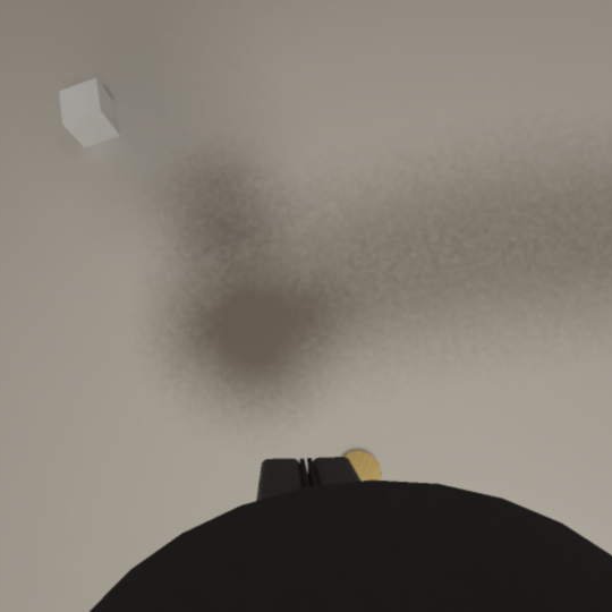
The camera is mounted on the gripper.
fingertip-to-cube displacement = 0.134 m left / 0.151 m up / 0.270 m forward
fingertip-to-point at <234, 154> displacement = 0.029 m left / 0.120 m up / 0.263 m forward
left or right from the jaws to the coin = right
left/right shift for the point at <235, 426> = 0.025 m left
